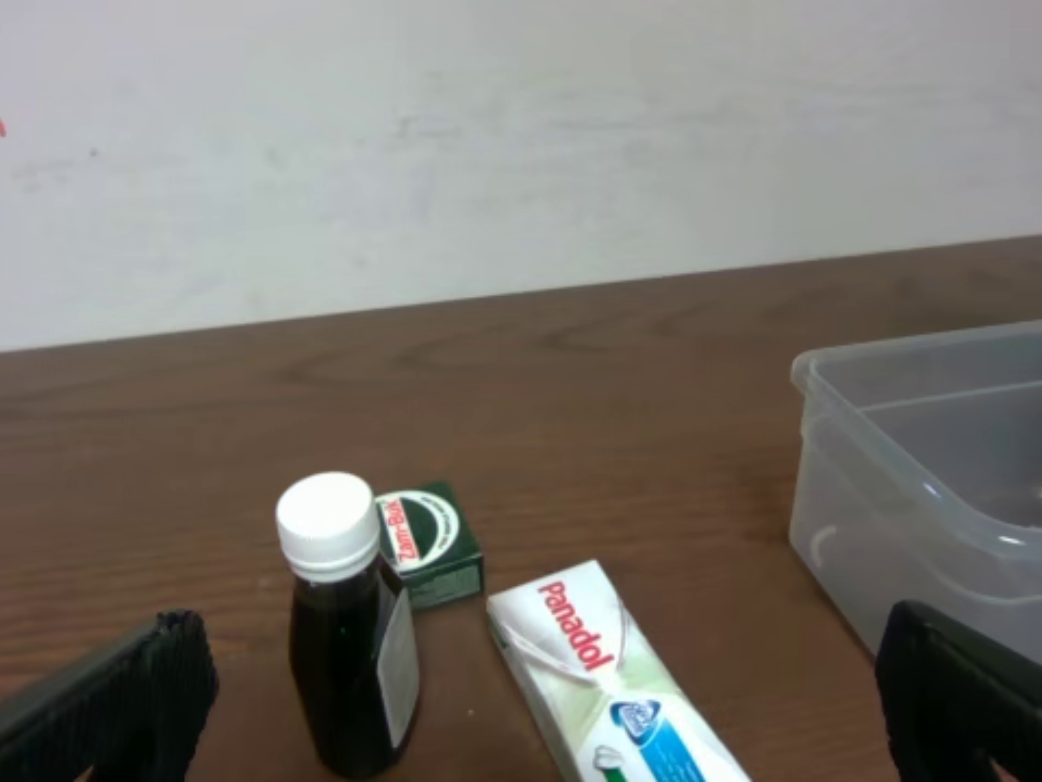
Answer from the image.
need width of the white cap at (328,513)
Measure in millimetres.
I'd estimate 28 millimetres.

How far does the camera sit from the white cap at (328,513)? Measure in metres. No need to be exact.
It's about 0.21 metres away.

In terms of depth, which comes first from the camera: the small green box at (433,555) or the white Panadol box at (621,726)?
the white Panadol box

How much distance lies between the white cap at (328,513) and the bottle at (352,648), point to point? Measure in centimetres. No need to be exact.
I get 5 centimetres.

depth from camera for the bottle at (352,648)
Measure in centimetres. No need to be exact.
Roughly 22 centimetres.

